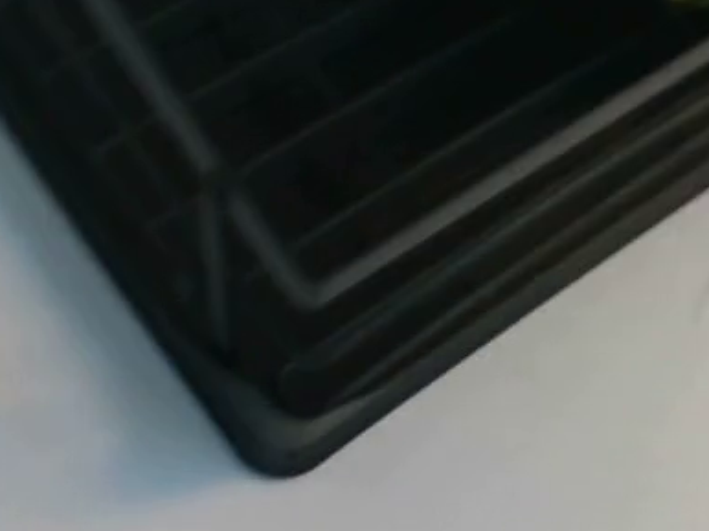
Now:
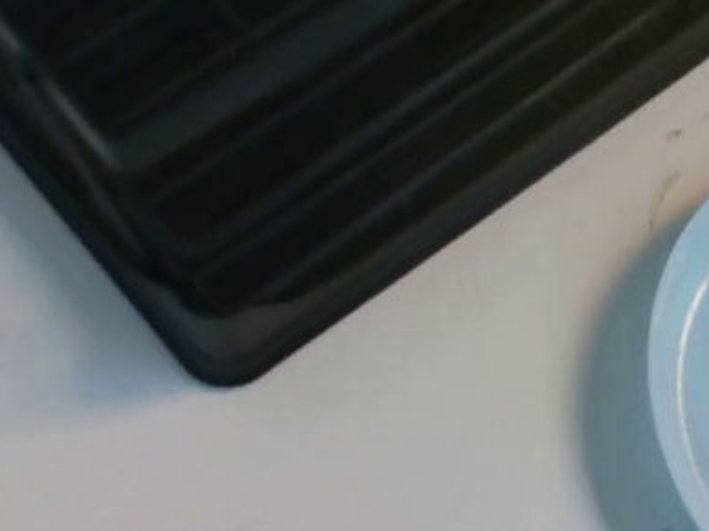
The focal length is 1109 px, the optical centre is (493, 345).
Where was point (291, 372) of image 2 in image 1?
[346, 462]
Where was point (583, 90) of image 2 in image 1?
[648, 188]
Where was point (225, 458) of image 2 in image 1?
out of view
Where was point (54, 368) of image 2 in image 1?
[93, 448]
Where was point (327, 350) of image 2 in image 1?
[384, 440]
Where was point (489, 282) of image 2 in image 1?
[546, 375]
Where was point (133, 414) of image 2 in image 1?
[180, 502]
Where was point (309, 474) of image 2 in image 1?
out of view
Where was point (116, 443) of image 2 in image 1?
out of view
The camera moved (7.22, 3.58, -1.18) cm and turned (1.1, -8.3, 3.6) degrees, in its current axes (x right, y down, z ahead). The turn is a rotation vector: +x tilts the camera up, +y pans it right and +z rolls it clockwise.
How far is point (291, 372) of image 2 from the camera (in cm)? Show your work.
Same point in image 1: (346, 462)
Lens distortion: small
With the camera's turn undone = (346, 462) rotated by (-1.1, 8.3, -3.6) degrees = (515, 486)
Disparity in x = 515 − 291 = 224 px
Pixels from centre = 515 − 493 = 22 px
Depth = (focal length × move right − pixels from centre × move ahead) ÷ disparity = (1109 × 7.22 − 22 × (-1.18)) ÷ 224 = (8006.98 − (-25.96)) ÷ 224 = 8032.94 ÷ 224 = 35.9 cm
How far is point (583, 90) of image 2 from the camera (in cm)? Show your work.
Same point in image 1: (648, 188)
Lens distortion: small
With the camera's turn undone = (648, 188) rotated by (-1.1, 8.3, -3.6) degrees = (806, 190)
Disparity in x = 806 − 583 = 223 px
Pixels from centre = 806 − 493 = 313 px
Depth = (focal length × move right − pixels from centre × move ahead) ÷ disparity = (1109 × 7.22 − 313 × (-1.18)) ÷ 223 = (8006.98 − (-369.34)) ÷ 223 = 8376.32 ÷ 223 = 37.6 cm
